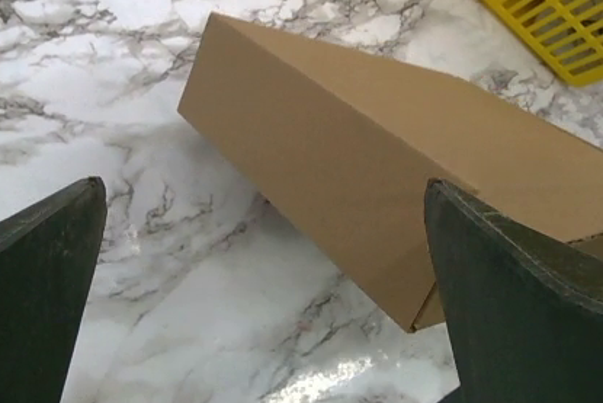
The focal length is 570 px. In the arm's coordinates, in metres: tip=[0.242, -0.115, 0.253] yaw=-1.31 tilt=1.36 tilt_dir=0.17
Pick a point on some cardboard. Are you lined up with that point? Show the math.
Cardboard: pixel (339, 131)
Spot straight below the gripper: (120, 315)
Offset right in the image ~ 0.053 m
Offset up in the image ~ 0.052 m
Image right, in the arm's axes = (cos(yaw), sin(yaw)) = (cos(-1.31), sin(-1.31)) = (0.258, -0.966)
Image up, in the arm's axes = (-sin(yaw), cos(yaw)) = (0.966, 0.258)
Move = offset right * image right + offset up * image up = 0.053 * (0.258, -0.966) + 0.052 * (0.966, 0.258) = (0.064, -0.038) m
Goal = tip + move = (0.242, -0.115) + (0.064, -0.038) = (0.306, -0.153) m
Length of the move = sqrt(0.064**2 + (-0.038)**2) = 0.074 m
Lined up (within 0.02 m)? 0.074 >= 0.02, so no
